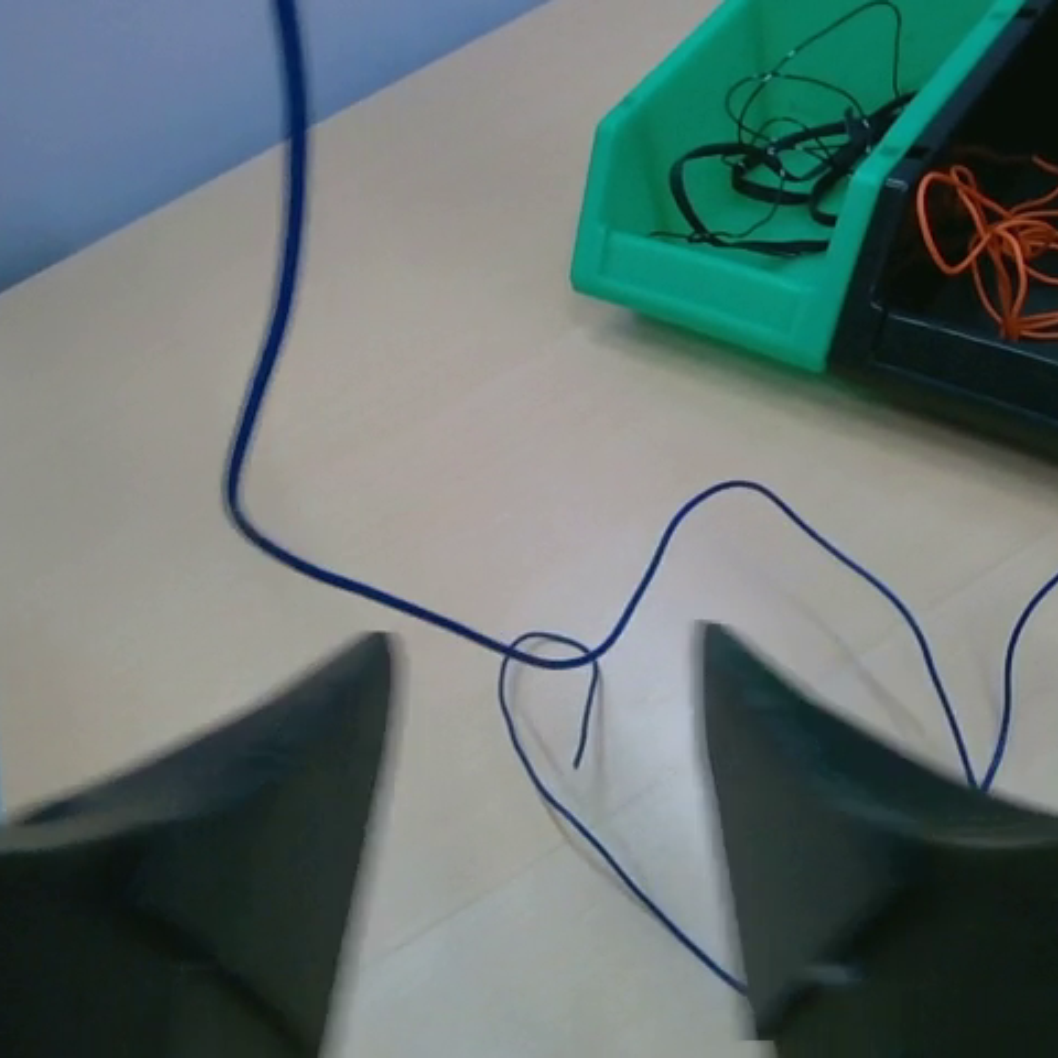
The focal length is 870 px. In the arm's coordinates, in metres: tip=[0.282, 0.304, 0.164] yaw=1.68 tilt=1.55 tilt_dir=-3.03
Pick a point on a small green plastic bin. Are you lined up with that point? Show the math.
Small green plastic bin: pixel (774, 307)
Where the gripper would land if it went straight down: (663, 890)
Offset right in the picture ≈ 0.063 m
Offset up in the picture ≈ 0.187 m
Picture right, in the arm's axes = (cos(yaw), sin(yaw)) = (cos(1.68), sin(1.68)) = (-0.109, 0.994)
Picture up, in the arm's axes = (-sin(yaw), cos(yaw)) = (-0.994, -0.109)
Move = offset right * picture right + offset up * picture up = 0.063 * (-0.109, 0.994) + 0.187 * (-0.994, -0.109) = (-0.193, 0.042) m
New position = tip + move = (0.282, 0.304) + (-0.193, 0.042) = (0.089, 0.346) m
Length of the move = sqrt((-0.193)^2 + 0.042^2) = 0.198 m
Lined up (within 0.02 m)? 0.198 >= 0.02, so no
